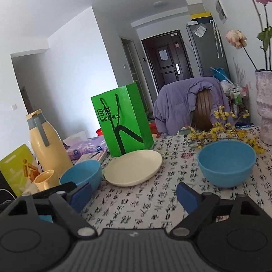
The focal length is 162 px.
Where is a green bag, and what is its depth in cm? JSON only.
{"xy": [122, 124], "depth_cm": 60.2}
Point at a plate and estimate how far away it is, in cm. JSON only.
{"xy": [134, 168], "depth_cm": 55.5}
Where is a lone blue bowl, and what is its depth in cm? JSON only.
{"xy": [226, 163], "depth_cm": 38.1}
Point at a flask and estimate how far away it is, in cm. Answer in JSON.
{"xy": [47, 146], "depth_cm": 59.8}
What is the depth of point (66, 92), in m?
3.16
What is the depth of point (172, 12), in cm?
307.4
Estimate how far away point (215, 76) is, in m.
2.15
